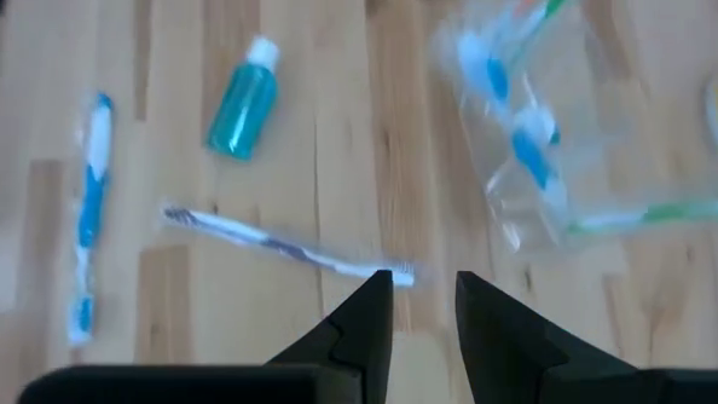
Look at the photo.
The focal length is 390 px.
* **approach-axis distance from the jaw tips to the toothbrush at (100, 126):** 21 centimetres
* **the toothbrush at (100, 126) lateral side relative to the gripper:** left
